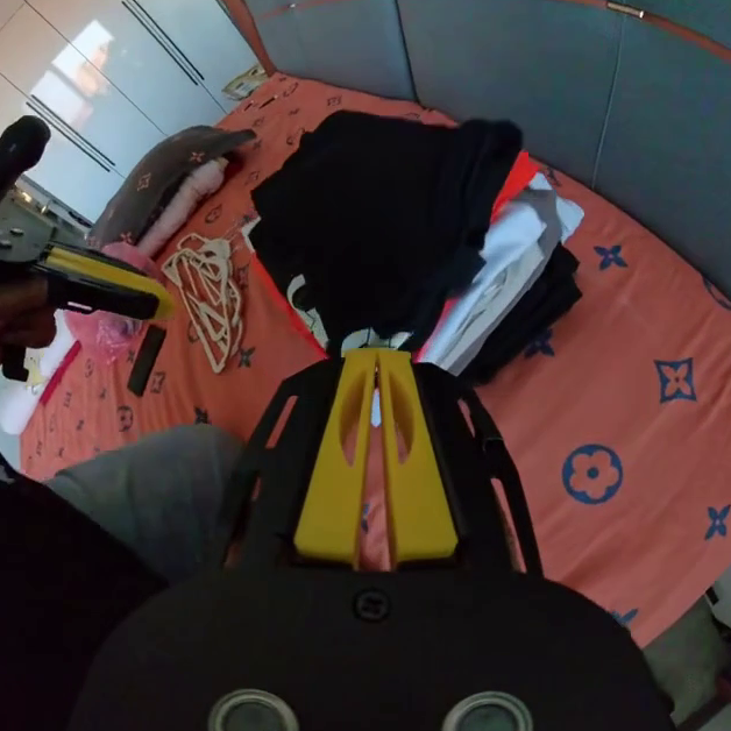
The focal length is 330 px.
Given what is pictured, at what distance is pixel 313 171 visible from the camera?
0.324 metres

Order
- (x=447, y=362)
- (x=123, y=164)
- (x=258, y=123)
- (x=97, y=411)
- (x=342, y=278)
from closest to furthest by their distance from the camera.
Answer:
1. (x=342, y=278)
2. (x=447, y=362)
3. (x=97, y=411)
4. (x=258, y=123)
5. (x=123, y=164)

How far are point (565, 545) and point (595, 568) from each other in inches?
2.10

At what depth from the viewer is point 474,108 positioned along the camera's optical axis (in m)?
0.517

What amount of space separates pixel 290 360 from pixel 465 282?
1.258 ft

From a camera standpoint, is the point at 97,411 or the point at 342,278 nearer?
the point at 342,278

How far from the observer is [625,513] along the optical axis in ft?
0.988

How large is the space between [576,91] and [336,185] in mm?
396

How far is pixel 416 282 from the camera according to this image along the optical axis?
0.771 ft

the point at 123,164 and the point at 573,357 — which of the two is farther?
the point at 123,164

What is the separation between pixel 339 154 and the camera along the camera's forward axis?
1.024ft

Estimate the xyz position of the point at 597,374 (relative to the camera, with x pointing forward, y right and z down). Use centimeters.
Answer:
(36.3, 30.3, 1.5)

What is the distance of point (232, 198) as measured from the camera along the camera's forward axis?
2.777ft

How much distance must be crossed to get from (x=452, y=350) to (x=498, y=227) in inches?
5.29

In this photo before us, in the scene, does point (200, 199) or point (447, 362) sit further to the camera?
point (200, 199)

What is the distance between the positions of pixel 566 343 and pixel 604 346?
0.054m

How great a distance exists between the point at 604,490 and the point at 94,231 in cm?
160.2

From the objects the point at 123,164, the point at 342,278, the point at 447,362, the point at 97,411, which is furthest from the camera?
the point at 123,164

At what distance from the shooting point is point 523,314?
0.355 meters

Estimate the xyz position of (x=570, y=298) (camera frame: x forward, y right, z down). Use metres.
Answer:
(0.346, 0.251, -0.079)

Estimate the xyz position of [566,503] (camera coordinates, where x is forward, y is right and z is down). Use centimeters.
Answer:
(33.9, 24.7, 17.3)

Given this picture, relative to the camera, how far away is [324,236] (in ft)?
0.952

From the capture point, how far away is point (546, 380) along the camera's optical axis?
1.285 feet
